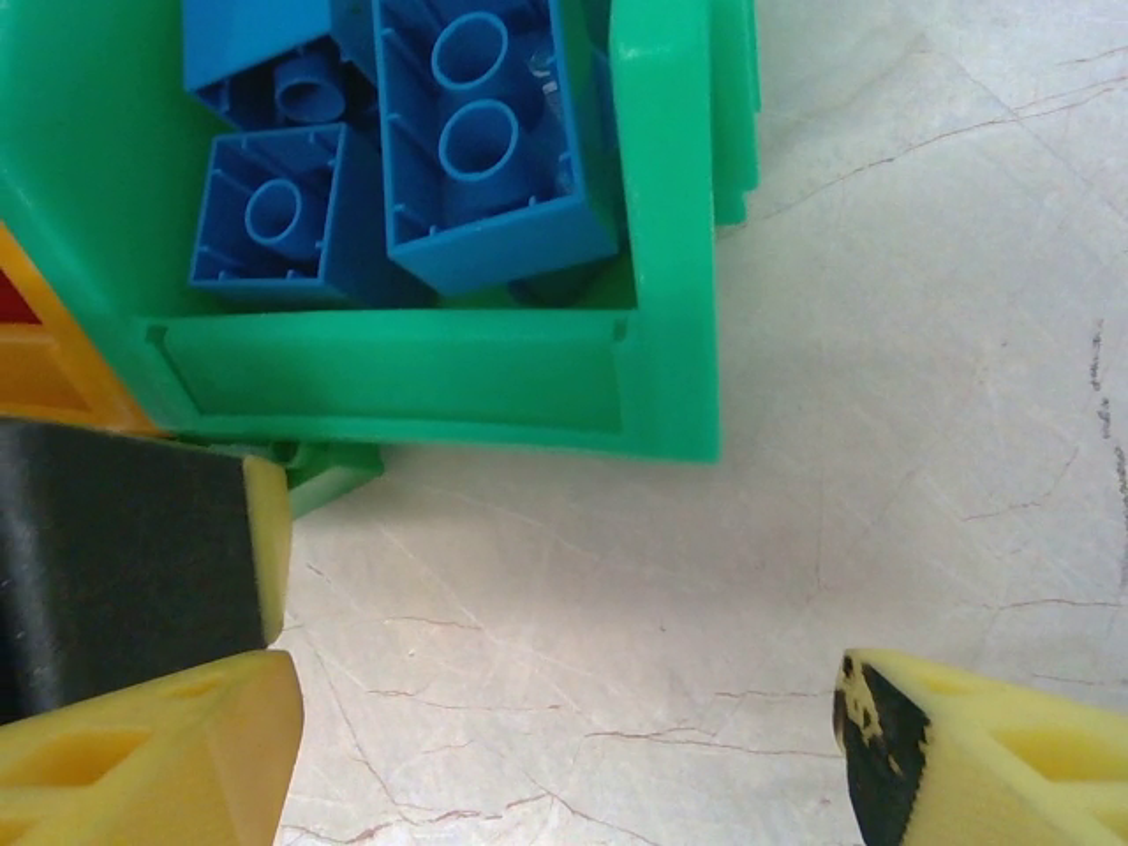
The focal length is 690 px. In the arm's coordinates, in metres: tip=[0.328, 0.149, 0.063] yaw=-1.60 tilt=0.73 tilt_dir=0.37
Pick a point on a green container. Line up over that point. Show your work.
Green container: at (103, 140)
Where the gripper would land: (649, 646)
Offset right in the picture ~ -0.087 m
Offset up in the picture ~ 0.095 m
Picture right, in the arm's axes = (cos(yaw), sin(yaw)) = (cos(-1.60), sin(-1.60)) = (-0.029, -1.000)
Picture up, in the arm's axes = (-sin(yaw), cos(yaw)) = (1.000, -0.029)
Move = offset right * picture right + offset up * picture up = -0.087 * (-0.029, -1.000) + 0.095 * (1.000, -0.029) = (0.098, 0.084) m
New position = tip + move = (0.328, 0.149) + (0.098, 0.084) = (0.426, 0.233) m
Length of the move = sqrt(0.098**2 + 0.084**2) = 0.129 m
Lined up before moving (within 0.02 m)? 0.129 >= 0.02, so no
